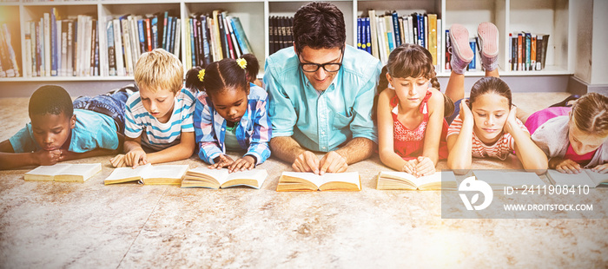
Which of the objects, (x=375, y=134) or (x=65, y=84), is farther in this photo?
(x=65, y=84)

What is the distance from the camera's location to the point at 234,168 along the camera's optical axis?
2137mm

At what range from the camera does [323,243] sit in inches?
62.0

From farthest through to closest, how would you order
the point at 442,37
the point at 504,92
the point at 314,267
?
1. the point at 442,37
2. the point at 504,92
3. the point at 314,267

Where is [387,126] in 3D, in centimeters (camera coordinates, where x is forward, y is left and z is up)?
(217, -33, 3)

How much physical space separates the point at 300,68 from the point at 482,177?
2.73 ft

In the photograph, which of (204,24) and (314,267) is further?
(204,24)

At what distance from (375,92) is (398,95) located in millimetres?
167

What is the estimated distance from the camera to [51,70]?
387 cm

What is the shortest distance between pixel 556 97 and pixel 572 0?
661mm

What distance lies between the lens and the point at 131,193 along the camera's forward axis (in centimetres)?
202

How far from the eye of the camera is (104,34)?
3.78 meters

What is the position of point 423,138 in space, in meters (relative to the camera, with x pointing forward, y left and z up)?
(2.18, -0.48, -0.02)

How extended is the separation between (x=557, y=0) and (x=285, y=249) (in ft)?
10.3

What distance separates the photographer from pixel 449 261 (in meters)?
1.45

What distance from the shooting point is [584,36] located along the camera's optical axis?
138 inches

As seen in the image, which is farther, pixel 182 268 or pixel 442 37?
pixel 442 37

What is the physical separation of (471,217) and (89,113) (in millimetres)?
1715

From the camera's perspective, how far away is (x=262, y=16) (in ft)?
13.1

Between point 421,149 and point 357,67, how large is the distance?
43 centimetres

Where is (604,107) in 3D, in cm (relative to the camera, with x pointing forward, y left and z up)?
(181, -100, 9)

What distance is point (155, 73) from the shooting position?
85.6 inches

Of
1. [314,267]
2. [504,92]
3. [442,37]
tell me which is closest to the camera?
[314,267]
